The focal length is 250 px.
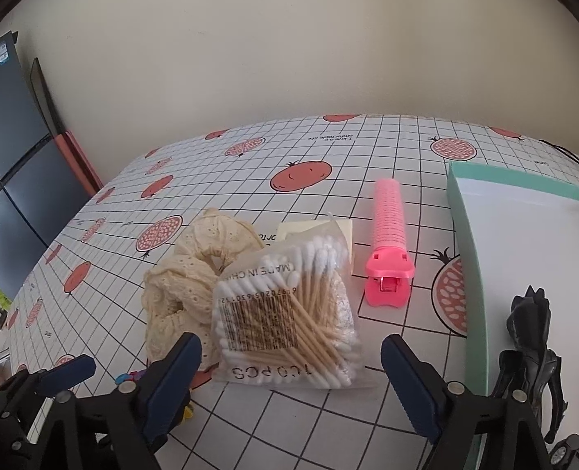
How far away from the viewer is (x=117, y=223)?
1.141 ft

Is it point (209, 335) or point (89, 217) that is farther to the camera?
point (89, 217)

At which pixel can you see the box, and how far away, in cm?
[473, 263], 11.1 cm

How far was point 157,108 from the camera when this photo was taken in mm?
622

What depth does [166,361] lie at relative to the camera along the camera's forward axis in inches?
2.92

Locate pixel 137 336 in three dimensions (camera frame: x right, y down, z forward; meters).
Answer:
(-0.124, 0.079, 0.166)

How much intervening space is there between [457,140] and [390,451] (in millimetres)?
342

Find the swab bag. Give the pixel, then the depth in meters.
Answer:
[284,308], 0.103 meters

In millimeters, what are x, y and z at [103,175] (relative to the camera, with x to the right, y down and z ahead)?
(-1028, -367, 1101)

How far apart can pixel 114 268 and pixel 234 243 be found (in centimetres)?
20.6

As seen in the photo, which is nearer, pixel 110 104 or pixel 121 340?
pixel 121 340

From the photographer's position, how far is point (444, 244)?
15.6 centimetres

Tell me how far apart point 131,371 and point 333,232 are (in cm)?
17.4

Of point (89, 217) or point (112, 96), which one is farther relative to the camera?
point (112, 96)

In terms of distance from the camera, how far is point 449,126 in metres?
0.30

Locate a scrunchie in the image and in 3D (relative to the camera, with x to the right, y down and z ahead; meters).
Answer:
(186,279), at (-0.057, 0.024, 0.130)

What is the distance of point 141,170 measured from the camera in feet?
1.80

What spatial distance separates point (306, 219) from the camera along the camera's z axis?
213 mm

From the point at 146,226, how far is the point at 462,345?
354mm

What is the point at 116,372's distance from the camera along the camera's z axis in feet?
0.47
